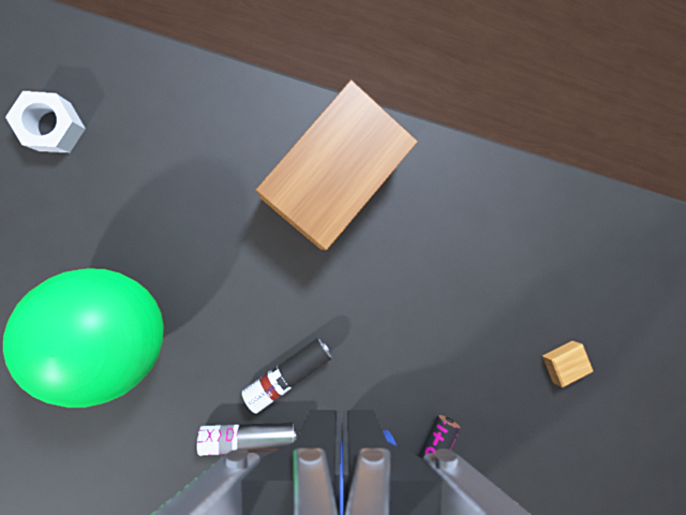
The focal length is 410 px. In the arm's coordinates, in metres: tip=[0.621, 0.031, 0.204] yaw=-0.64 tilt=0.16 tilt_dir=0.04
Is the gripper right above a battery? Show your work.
Battery: at (286, 376)
Where the gripper would land: (313, 331)
Offset right in the picture: about -0.015 m
Offset up in the picture: about -0.021 m
Picture right, in the arm's axes = (cos(yaw), sin(yaw)) = (cos(-0.64), sin(-0.64)) = (0.802, -0.597)
Picture up, in the arm's axes = (-sin(yaw), cos(yaw)) = (0.597, 0.802)
Move = offset right * picture right + offset up * picture up = -0.015 * (0.802, -0.597) + (-0.021) * (0.597, 0.802) = (-0.025, -0.008) m
Goal = tip + move = (0.621, 0.031) + (-0.025, -0.008) = (0.596, 0.023) m
Length of the move = sqrt((-0.025)^2 + (-0.008)^2) = 0.026 m
Lined up (within 0.02 m)? 0.026 >= 0.02, so no
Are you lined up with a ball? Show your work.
Ball: at (83, 338)
Where the gripper would land: (313, 331)
Offset right in the picture: about -0.095 m
Offset up in the picture: about 0.012 m
Picture right, in the arm's axes = (cos(yaw), sin(yaw)) = (cos(-0.64), sin(-0.64)) = (0.802, -0.597)
Picture up, in the arm's axes = (-sin(yaw), cos(yaw)) = (0.597, 0.802)
Move = offset right * picture right + offset up * picture up = -0.095 * (0.802, -0.597) + 0.012 * (0.597, 0.802) = (-0.069, 0.066) m
Goal = tip + move = (0.621, 0.031) + (-0.069, 0.066) = (0.552, 0.097) m
Length of the move = sqrt((-0.069)^2 + 0.066^2) = 0.095 m
Lined up (within 0.02 m)? 0.095 >= 0.02, so no
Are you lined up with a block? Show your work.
Block: at (336, 166)
Where the gripper would land: (313, 331)
Offset right in the picture: about 0.009 m
Offset up in the picture: about 0.087 m
Picture right, in the arm's axes = (cos(yaw), sin(yaw)) = (cos(-0.64), sin(-0.64)) = (0.802, -0.597)
Picture up, in the arm's axes = (-sin(yaw), cos(yaw)) = (0.597, 0.802)
Move = offset right * picture right + offset up * picture up = 0.009 * (0.802, -0.597) + 0.087 * (0.597, 0.802) = (0.059, 0.064) m
Goal = tip + move = (0.621, 0.031) + (0.059, 0.064) = (0.680, 0.095) m
Length of the move = sqrt(0.059^2 + 0.064^2) = 0.087 m
Lined up (within 0.02 m)? 0.087 >= 0.02, so no
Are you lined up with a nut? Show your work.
Nut: at (31, 117)
Where the gripper would land: (313, 331)
Offset right in the picture: about -0.141 m
Offset up in the picture: about 0.113 m
Picture right, in the arm's axes = (cos(yaw), sin(yaw)) = (cos(-0.64), sin(-0.64)) = (0.802, -0.597)
Picture up, in the arm's axes = (-sin(yaw), cos(yaw)) = (0.597, 0.802)
Move = offset right * picture right + offset up * picture up = -0.141 * (0.802, -0.597) + 0.113 * (0.597, 0.802) = (-0.046, 0.175) m
Goal = tip + move = (0.621, 0.031) + (-0.046, 0.175) = (0.575, 0.206) m
Length of the move = sqrt((-0.046)^2 + 0.175^2) = 0.181 m
Lined up (within 0.02 m)? 0.181 >= 0.02, so no
